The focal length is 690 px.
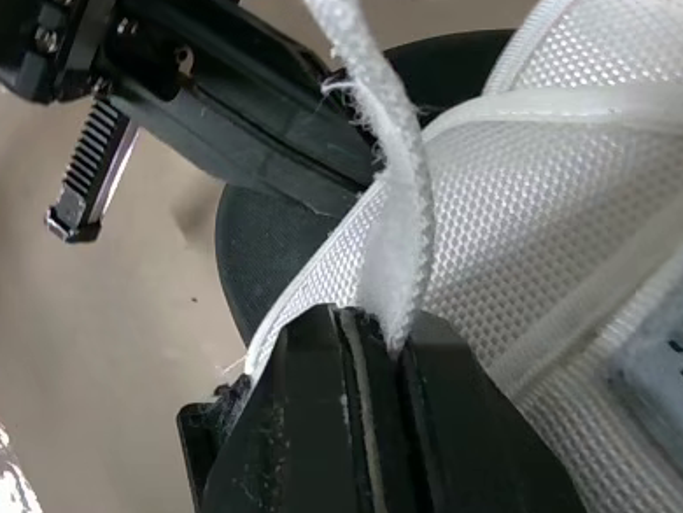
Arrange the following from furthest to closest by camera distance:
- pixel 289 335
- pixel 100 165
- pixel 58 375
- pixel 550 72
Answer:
pixel 58 375
pixel 100 165
pixel 550 72
pixel 289 335

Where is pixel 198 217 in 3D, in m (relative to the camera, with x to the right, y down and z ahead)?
(-0.042, -0.011, 0.199)

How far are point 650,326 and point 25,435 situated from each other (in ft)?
0.667

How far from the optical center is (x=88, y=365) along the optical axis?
0.211m

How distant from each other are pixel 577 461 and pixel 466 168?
0.159ft

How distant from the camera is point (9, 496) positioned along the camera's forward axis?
21.8cm

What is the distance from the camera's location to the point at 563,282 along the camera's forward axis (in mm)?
96

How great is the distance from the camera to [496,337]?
0.097 metres

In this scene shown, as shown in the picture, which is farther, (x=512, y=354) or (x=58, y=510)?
(x=58, y=510)

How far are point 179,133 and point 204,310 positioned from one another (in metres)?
0.066

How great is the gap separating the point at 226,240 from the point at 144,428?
0.227ft

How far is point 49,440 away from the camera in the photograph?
213 mm

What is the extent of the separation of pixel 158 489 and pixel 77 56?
0.385ft

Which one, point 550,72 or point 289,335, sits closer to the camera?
point 289,335

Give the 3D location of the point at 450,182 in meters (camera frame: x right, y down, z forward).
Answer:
(0.017, -0.012, 0.111)

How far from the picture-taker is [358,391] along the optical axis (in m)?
0.069

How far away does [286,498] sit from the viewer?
57 mm

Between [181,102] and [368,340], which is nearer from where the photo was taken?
[368,340]

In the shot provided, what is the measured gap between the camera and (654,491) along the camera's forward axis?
7.9cm

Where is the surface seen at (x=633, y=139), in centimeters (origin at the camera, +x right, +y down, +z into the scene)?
(4.3, -1.7, 10.3)

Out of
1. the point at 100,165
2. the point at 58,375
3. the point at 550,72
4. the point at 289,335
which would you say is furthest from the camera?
the point at 58,375

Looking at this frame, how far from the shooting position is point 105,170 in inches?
6.61

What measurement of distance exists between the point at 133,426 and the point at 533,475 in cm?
15.6
